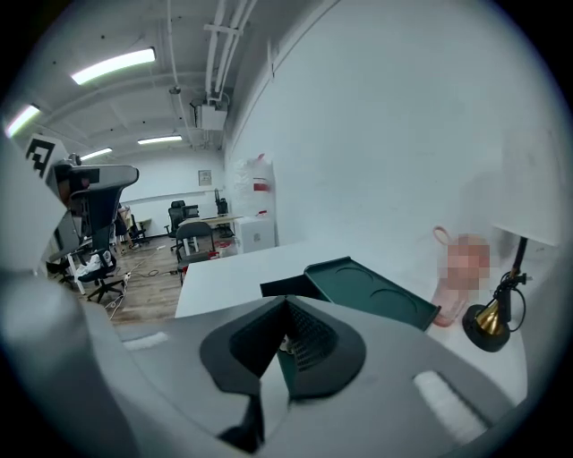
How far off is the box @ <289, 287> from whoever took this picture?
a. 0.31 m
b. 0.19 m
a
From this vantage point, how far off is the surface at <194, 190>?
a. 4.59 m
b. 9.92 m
a
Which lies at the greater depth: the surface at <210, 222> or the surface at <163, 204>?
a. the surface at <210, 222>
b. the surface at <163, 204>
b
